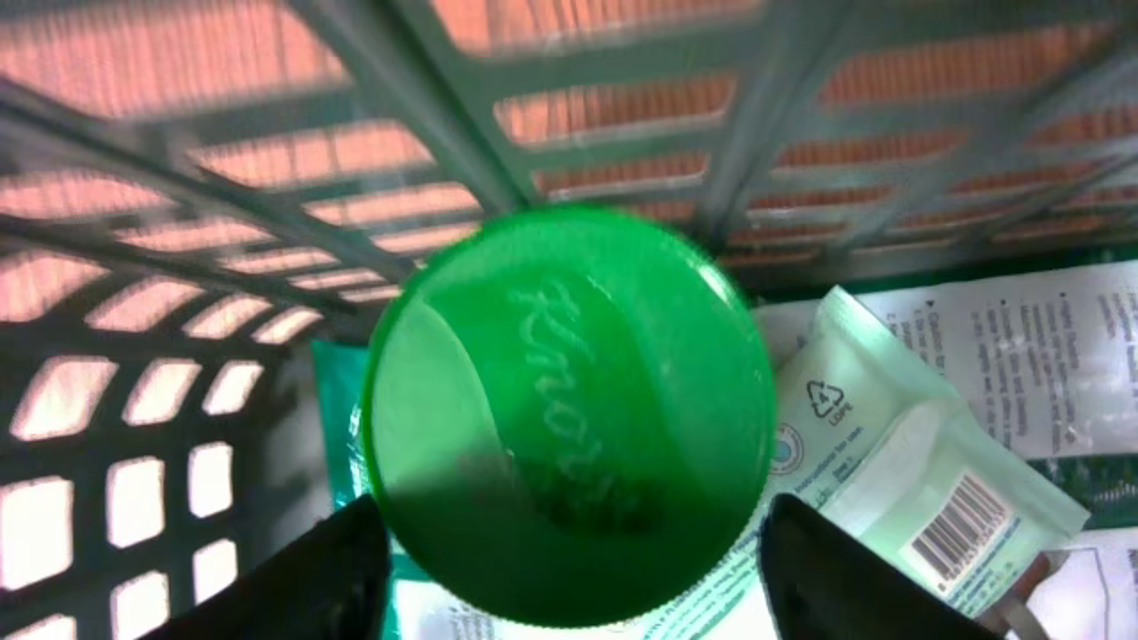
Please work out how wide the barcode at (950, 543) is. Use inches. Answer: 0.6
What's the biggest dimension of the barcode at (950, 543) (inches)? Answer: 1.1
